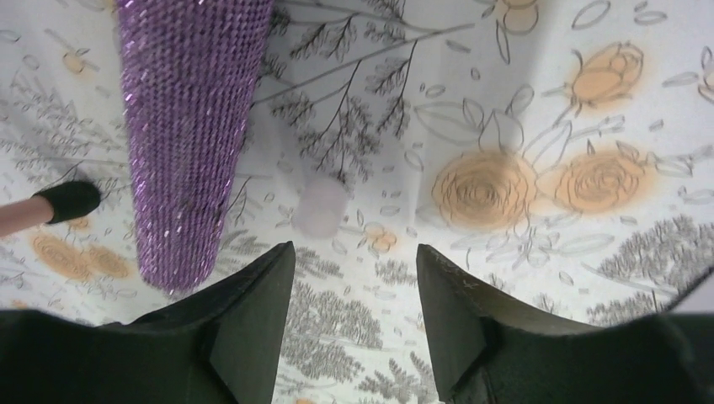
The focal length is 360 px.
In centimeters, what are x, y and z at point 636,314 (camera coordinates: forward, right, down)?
(16.4, 12.7, 5.0)

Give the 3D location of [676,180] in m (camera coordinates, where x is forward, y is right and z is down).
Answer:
(0.125, 0.111, -0.009)

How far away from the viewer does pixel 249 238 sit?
0.631 ft

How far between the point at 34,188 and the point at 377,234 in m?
0.204

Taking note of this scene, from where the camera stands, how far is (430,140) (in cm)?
13.6

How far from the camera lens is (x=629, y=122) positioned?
117mm

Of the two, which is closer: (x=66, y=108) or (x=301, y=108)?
(x=301, y=108)

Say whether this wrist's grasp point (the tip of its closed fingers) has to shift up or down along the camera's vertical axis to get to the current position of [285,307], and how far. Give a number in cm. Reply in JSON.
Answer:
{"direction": "down", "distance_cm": 1.8}

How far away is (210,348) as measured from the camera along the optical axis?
0.066m

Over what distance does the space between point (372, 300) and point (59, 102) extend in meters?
0.180

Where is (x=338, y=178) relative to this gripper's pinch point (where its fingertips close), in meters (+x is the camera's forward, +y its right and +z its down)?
(0.007, -0.007, -0.030)

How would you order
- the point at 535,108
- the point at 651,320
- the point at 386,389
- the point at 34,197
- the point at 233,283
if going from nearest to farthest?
the point at 651,320
the point at 233,283
the point at 535,108
the point at 34,197
the point at 386,389

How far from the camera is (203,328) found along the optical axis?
6.5cm

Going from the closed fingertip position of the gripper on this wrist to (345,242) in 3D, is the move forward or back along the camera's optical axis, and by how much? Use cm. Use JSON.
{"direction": "forward", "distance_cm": 2.9}

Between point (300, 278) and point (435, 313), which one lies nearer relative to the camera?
point (435, 313)

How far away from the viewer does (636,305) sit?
0.530 feet

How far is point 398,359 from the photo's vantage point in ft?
0.756

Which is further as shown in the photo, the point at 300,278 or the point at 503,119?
the point at 300,278

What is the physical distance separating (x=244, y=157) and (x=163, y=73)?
0.203ft

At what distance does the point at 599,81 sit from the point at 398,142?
0.068m

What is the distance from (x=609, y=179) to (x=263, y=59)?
0.437ft

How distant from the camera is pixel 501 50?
0.113 meters

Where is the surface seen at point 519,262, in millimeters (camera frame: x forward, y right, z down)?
(161, 72, 25)

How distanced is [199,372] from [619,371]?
6.2 cm

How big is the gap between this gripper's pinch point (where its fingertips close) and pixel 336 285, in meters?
0.057

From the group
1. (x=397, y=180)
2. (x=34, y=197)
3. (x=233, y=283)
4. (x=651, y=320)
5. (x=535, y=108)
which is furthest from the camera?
(x=34, y=197)

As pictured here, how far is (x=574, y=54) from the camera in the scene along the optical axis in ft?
0.358
